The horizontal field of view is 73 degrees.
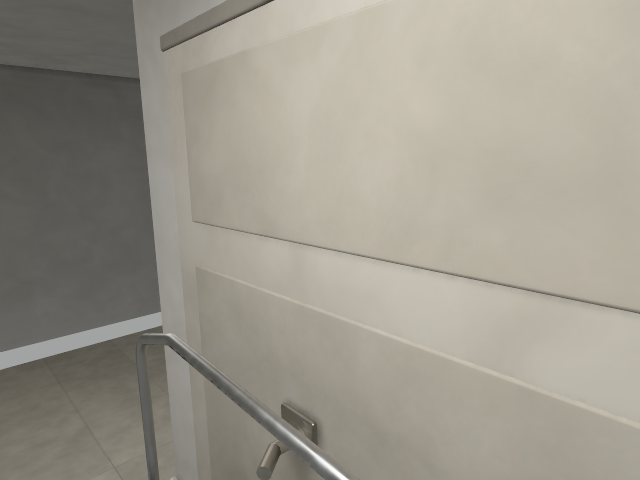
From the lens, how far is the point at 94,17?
110.91 inches

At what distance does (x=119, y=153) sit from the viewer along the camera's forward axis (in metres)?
4.879

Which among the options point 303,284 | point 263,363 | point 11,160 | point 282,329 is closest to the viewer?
point 303,284

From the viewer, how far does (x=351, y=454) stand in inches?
46.50

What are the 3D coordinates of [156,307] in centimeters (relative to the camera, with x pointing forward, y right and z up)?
(539.4, -202.9, -83.8)

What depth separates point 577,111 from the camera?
66.8cm

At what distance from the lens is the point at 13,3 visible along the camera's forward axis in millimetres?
2543

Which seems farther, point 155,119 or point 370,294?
point 155,119

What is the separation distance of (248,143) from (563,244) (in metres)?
0.933

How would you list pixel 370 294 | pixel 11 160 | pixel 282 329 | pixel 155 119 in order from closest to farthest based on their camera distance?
pixel 370 294 → pixel 282 329 → pixel 155 119 → pixel 11 160

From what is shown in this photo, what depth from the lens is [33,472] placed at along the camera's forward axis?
2.661 m

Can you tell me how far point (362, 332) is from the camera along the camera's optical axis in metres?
1.084

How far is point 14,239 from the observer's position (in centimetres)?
432.0

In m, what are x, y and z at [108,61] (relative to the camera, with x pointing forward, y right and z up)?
(4.060, -1.976, 1.667)

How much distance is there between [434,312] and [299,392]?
0.591 metres

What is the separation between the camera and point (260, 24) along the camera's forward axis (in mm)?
1223

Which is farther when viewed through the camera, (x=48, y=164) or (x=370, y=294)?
(x=48, y=164)

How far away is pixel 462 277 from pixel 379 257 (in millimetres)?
208

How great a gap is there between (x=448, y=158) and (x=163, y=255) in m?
1.686

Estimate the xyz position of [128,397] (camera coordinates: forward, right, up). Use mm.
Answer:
(3485, -1535, -1263)

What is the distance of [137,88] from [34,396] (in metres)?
3.305

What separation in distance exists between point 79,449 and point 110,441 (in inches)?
7.28

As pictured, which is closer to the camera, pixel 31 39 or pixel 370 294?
pixel 370 294
